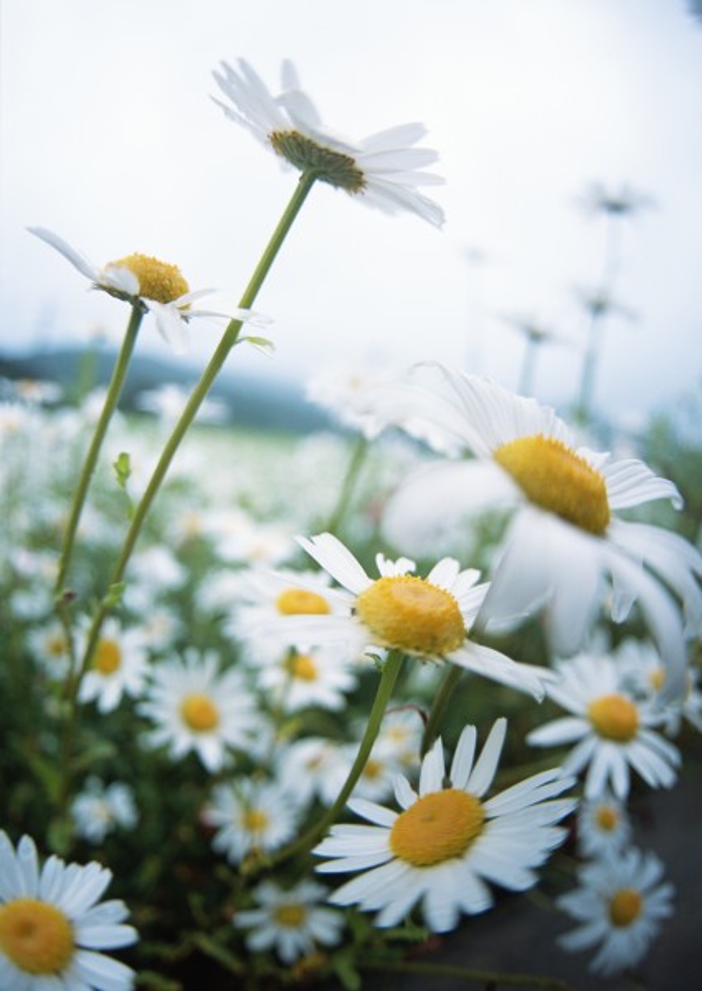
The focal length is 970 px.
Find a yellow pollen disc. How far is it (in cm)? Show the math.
Location: (557, 481)
Endpoints: (507, 443), (608, 519)
Size in pixels = √((608 − 507)² + (519 − 443)²) = 126 px
True size ≈ 1.8 cm
Depth = focal length × true size ÷ size in pixels = 970 × 1.8 ÷ 126 = 13.9 cm
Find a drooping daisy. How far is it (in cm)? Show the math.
Location: (403, 613)
Endpoints: (301, 544), (552, 676)
Size in pixels = √((552 − 301)² + (676 − 544)²) = 284 px
True size ≈ 4.4 cm
Depth = focal length × true size ÷ size in pixels = 970 × 4.4 ÷ 284 = 15.0 cm
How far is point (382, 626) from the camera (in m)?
0.15
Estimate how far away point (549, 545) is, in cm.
12.7
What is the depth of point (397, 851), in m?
0.15
